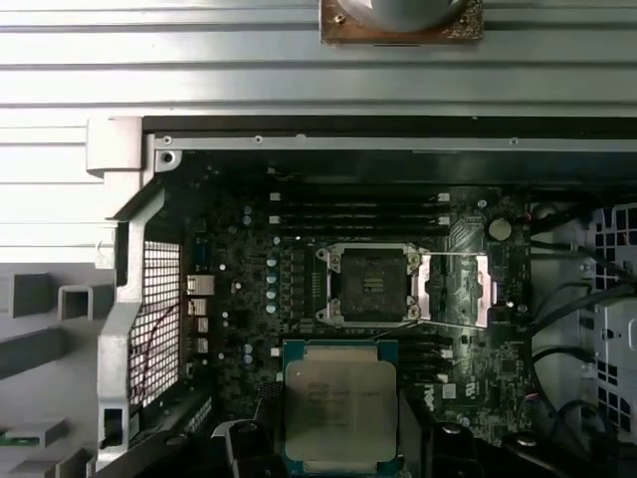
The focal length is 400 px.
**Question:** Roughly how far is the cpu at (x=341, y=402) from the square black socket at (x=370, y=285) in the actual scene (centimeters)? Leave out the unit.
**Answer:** 20.9

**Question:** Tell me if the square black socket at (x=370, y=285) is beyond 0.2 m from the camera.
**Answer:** Yes.

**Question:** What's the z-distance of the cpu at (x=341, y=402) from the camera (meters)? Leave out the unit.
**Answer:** 0.150

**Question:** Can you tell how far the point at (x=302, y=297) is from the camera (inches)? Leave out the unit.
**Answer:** 14.0

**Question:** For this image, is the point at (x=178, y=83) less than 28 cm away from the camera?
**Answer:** No.

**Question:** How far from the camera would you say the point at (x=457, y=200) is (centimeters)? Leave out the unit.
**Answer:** 35.8

